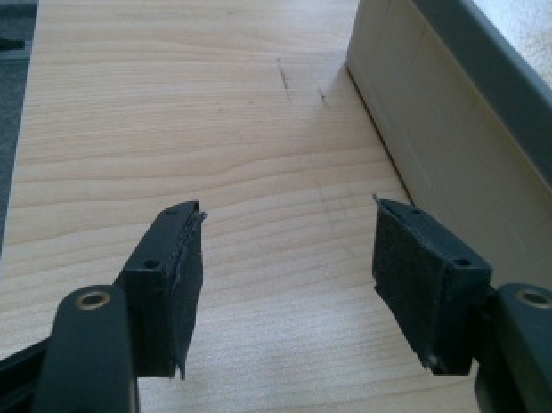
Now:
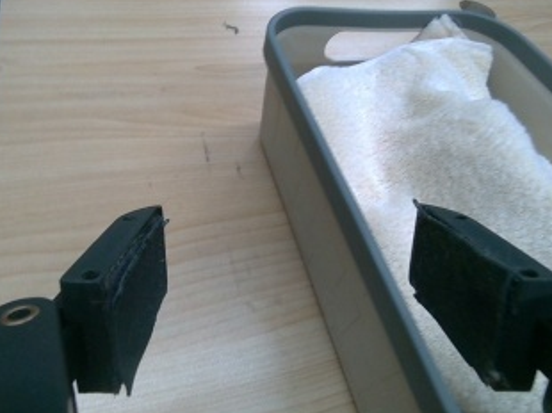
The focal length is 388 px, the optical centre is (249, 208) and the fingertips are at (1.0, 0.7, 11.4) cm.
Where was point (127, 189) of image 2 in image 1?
[194, 114]
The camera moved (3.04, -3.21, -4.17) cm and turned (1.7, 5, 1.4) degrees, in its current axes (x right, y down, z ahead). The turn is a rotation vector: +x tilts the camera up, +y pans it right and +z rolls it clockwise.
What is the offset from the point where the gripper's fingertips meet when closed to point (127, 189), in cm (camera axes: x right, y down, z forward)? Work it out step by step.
Match in image 1: (194, 114)
Lens distortion: small
With the camera's turn undone = (194, 114) rotated by (-1.7, -5, -1.4) degrees = (157, 126)
Parallax in y = 126 - 189 = -63 px
Pixels from centre = 126 - 208 = -82 px
Depth = (focal length * move down - pixels from centre * move ahead) / parallax = (388 * (-3.21) - (-82) * (-4.17)) / (-63) = (-1245.48 - 341.94) / (-63) = -1587.42 / (-63) = 25.2 cm
Right of the camera = (x - centre x) * depth / focal length = (127 - 249) * 25.2 / 388 = -7.9 cm
Down from the camera = (y - centre y) * depth / focal length = (189 - 208) * 25.2 / 388 = -1.2 cm
From the fingertips = (right, down, depth) - fingertips = (-7.9, -1.2, 25.2) - (1.0, 0.7, 11.4) = (-8.9, -1.9, 13.8) cm
Between the fingers? no
